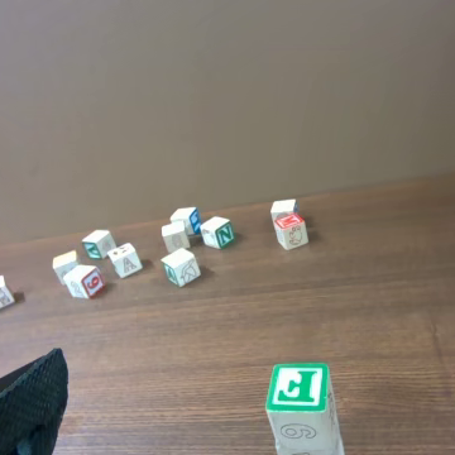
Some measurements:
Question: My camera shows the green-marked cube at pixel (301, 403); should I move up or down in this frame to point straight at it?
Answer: Down

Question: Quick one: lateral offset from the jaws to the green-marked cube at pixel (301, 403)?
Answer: Right: 0.017m

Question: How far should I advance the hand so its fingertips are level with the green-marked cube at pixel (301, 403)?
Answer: 0.072m

